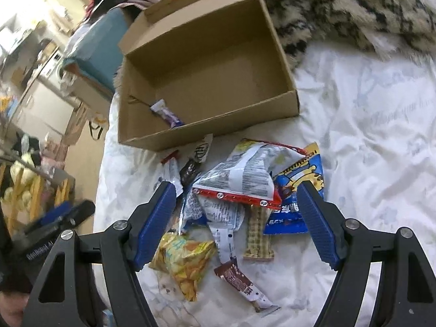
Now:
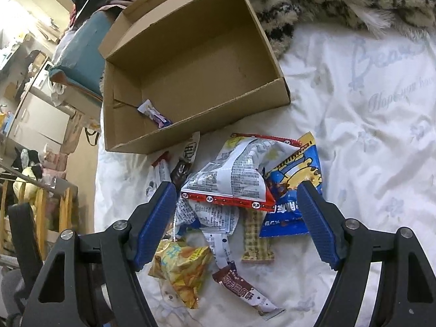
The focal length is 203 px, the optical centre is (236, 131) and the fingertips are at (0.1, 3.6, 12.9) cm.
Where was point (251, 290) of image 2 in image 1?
[250, 286]
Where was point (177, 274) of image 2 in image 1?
[180, 266]
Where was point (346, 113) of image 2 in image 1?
[350, 128]
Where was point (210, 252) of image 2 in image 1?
[215, 246]
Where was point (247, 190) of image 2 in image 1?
[256, 189]
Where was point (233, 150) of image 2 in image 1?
[245, 153]
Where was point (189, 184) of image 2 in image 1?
[201, 180]
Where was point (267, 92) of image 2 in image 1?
[280, 103]
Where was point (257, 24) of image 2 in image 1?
[275, 39]
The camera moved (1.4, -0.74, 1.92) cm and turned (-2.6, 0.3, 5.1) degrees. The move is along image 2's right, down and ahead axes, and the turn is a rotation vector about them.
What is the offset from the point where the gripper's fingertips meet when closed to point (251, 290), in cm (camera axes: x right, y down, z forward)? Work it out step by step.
In image 1: (250, 286)
Lens distortion: too large to triangulate
Depth by eye ≈ 16.7 cm
Right of the camera ≈ 1.6 cm
Down from the camera ≈ 17.0 cm
Offset = (right, down, depth) − fingertips = (1.6, 17.0, 16.7) − (0.1, 3.6, 12.9) = (1.5, 13.4, 3.8) cm
Between the fingers? no
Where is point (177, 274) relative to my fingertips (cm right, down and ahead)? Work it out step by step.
In image 1: (180, 266)
Lens distortion: too large to triangulate
Depth by eye ≈ 17.4 cm
Right of the camera ≈ -6.4 cm
Down from the camera ≈ 15.6 cm
Offset = (right, down, depth) − fingertips = (-6.4, 15.6, 17.4) − (0.1, 3.6, 12.9) = (-6.5, 12.0, 4.5) cm
Between the fingers? no
